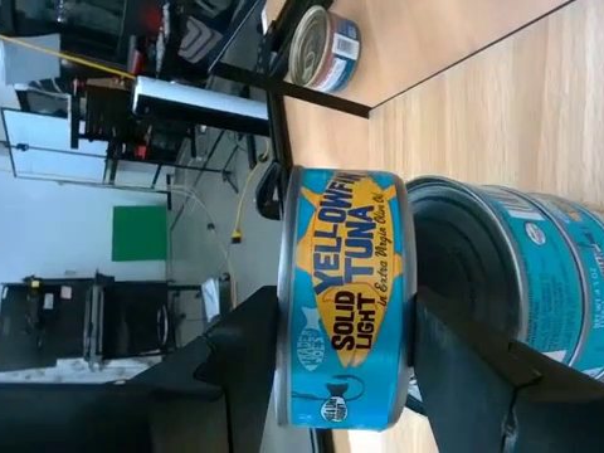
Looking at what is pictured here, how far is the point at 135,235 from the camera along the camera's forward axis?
436.1cm

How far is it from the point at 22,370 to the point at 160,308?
4.051ft

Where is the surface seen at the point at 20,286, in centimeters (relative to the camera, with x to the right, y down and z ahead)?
(-163.6, 34.9, 238.1)

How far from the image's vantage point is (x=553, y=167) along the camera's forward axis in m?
0.198

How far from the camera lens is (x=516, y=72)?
0.218 meters

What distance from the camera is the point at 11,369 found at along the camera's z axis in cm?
229.2

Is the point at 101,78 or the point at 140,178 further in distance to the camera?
the point at 140,178

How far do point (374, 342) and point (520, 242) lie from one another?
0.219 feet

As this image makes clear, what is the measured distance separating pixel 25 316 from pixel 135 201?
7.353 feet

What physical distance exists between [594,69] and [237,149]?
3028mm

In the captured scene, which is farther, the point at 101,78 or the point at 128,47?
the point at 128,47

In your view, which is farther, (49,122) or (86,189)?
(86,189)

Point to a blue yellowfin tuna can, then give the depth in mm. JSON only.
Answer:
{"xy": [344, 252], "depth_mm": 94}

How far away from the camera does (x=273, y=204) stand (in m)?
0.546

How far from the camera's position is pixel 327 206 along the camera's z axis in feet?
0.327

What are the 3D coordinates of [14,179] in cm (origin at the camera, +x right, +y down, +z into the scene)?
(-276.6, -45.3, 395.0)

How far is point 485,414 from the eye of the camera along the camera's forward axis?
0.067 metres

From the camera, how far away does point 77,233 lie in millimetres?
4108
